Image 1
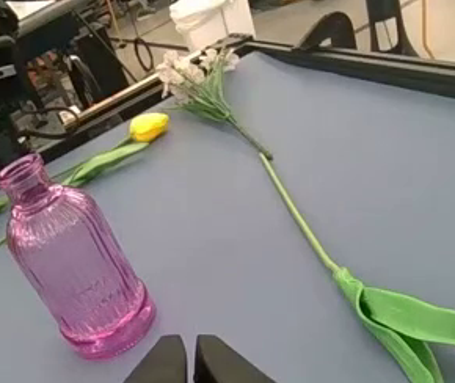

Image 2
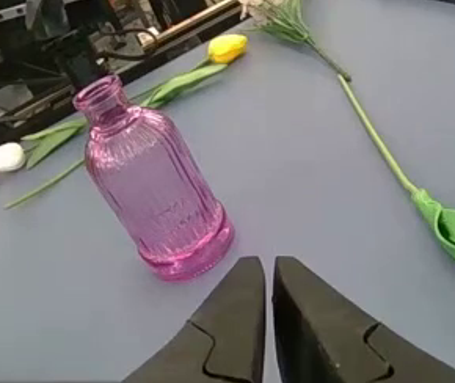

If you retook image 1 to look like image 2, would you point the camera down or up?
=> down
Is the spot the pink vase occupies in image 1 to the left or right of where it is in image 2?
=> left
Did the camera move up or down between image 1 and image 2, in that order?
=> down
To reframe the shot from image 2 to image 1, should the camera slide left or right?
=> right
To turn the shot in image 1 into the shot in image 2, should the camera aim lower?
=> yes
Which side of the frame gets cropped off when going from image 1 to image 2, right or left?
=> right
